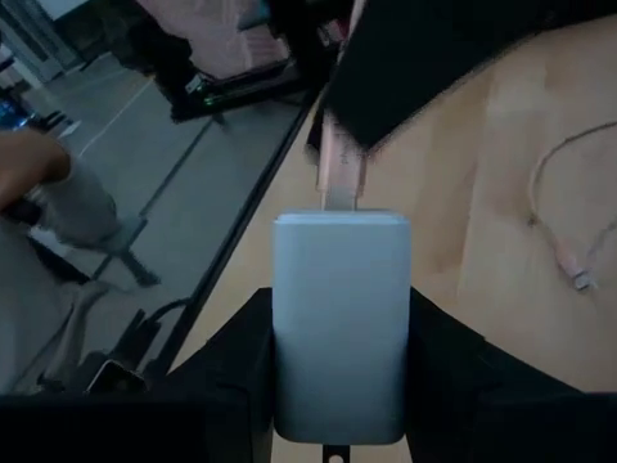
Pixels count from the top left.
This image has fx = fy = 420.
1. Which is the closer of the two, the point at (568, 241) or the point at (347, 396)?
point at (347, 396)
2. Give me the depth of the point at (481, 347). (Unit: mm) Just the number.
71
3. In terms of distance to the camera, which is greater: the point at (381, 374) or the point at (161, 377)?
point at (161, 377)
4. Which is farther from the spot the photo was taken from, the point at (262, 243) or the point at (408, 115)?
point at (262, 243)
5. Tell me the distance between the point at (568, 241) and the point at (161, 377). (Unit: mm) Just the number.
295
